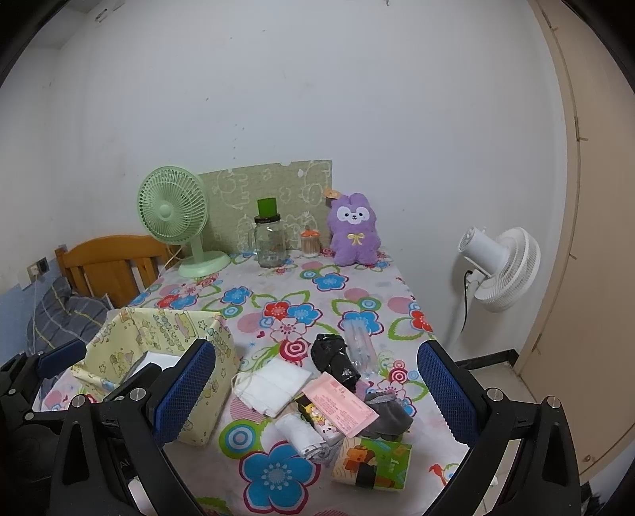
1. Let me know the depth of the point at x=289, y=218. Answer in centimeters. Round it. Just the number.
77
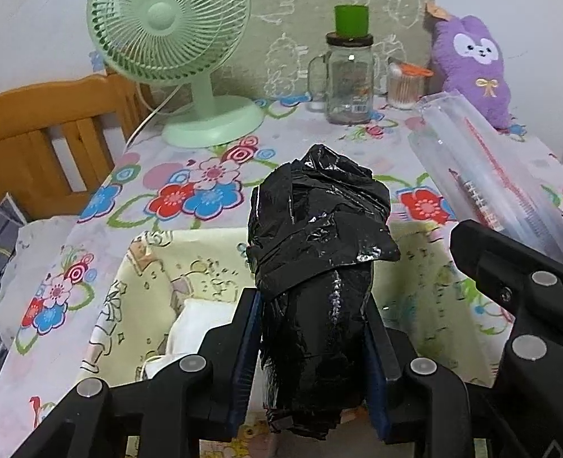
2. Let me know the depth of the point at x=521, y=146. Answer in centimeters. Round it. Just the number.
45
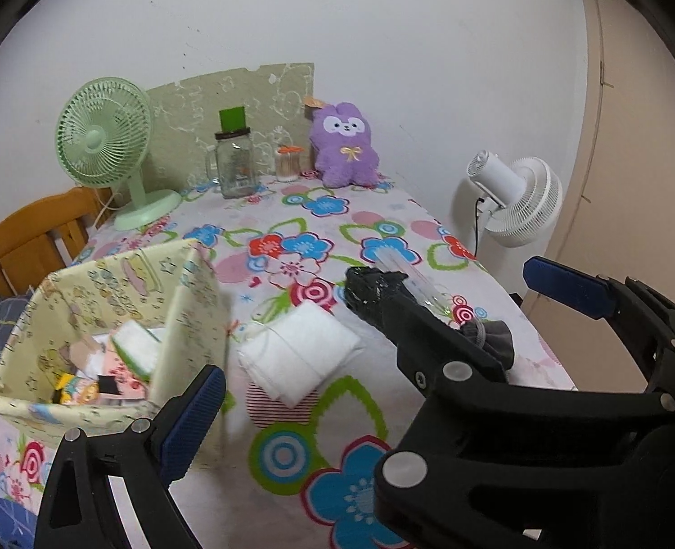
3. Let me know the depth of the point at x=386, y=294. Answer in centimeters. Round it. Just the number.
25
